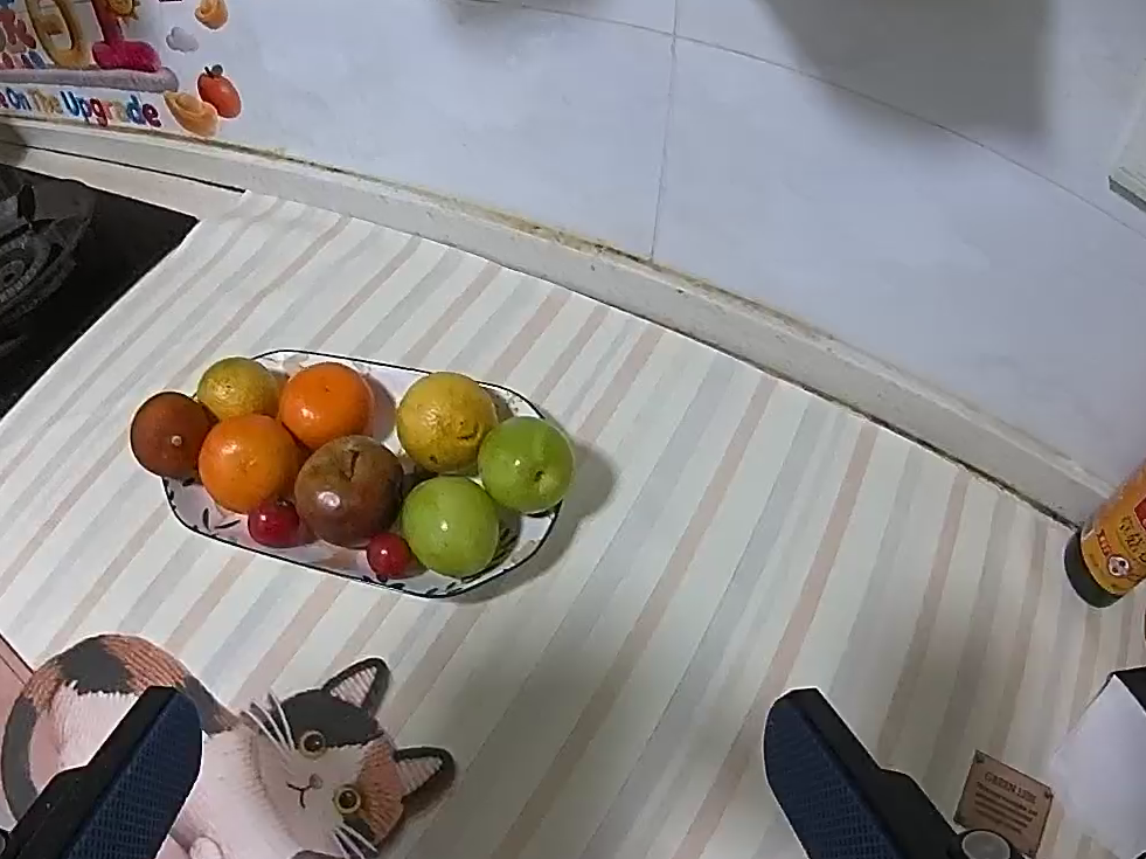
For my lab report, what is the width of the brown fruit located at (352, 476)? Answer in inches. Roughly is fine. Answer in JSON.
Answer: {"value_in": 2}
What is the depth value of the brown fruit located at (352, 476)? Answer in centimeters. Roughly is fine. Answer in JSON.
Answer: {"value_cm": 41}
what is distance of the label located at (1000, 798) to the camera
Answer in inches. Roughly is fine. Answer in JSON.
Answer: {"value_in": 13}
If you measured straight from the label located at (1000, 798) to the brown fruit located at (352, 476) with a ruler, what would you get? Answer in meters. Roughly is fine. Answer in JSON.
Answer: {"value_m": 0.45}
